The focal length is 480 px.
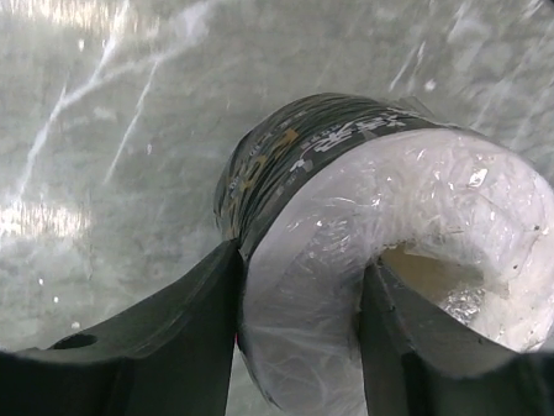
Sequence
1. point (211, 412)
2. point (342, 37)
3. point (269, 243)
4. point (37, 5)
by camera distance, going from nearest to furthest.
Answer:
point (211, 412) < point (269, 243) < point (37, 5) < point (342, 37)

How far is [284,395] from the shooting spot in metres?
0.13

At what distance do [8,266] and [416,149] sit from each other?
7.30 inches

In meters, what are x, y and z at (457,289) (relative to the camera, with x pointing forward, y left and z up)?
(0.136, -0.052, -0.024)

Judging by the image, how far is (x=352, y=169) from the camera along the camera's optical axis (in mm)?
124

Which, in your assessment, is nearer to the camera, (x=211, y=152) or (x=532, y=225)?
(x=532, y=225)

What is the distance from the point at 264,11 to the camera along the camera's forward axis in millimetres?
217

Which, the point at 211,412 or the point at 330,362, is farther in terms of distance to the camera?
the point at 330,362

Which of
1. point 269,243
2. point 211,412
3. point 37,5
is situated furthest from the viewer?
point 37,5

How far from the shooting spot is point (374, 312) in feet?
0.30

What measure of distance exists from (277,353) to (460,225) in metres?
0.06

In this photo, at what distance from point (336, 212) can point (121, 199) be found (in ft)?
0.43

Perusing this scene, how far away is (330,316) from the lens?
5.10 inches

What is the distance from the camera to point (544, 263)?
0.14 meters

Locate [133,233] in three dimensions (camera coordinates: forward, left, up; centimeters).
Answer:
(22.9, 6.5, -1.2)

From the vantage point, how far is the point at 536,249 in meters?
0.13

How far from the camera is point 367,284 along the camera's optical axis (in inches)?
4.52

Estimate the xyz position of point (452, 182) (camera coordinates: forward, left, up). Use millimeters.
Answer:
(127, -48, 7)

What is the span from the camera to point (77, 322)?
0.23 metres

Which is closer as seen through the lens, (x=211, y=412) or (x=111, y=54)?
(x=211, y=412)

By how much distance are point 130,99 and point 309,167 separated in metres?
0.11

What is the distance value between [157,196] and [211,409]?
13.9 cm
